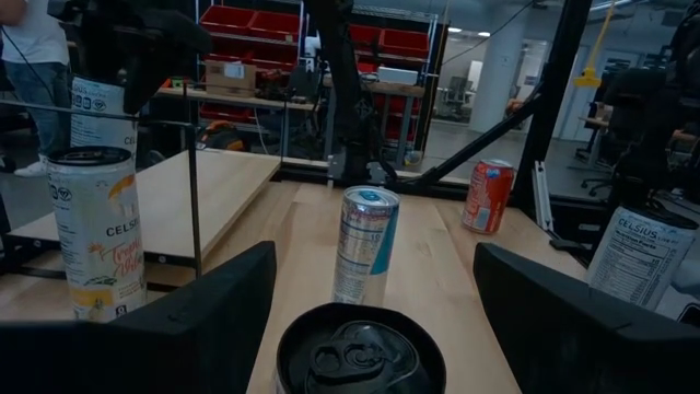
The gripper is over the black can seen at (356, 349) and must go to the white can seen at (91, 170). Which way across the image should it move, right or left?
Left

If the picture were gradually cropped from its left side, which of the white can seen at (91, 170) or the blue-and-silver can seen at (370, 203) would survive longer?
The blue-and-silver can

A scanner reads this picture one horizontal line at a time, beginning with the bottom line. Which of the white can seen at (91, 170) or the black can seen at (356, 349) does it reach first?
The black can

